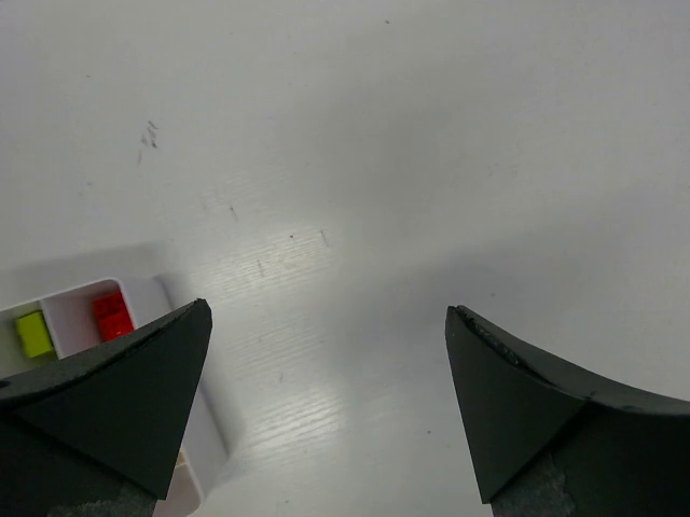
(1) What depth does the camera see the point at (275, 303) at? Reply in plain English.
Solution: Somewhere near 0.385m.
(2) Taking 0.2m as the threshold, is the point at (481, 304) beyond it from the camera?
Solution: yes
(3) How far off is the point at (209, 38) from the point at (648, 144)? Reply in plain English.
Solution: Close to 0.416m.
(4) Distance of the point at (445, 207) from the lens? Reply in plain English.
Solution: 0.383m from the camera.
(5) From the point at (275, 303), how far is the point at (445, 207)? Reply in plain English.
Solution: 0.178m
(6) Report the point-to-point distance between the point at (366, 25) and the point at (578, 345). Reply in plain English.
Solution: I get 0.351m.
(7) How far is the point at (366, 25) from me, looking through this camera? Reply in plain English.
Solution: It's 0.388m away.
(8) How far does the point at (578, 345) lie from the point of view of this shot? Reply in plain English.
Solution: The camera is 0.378m from the point at (578, 345).
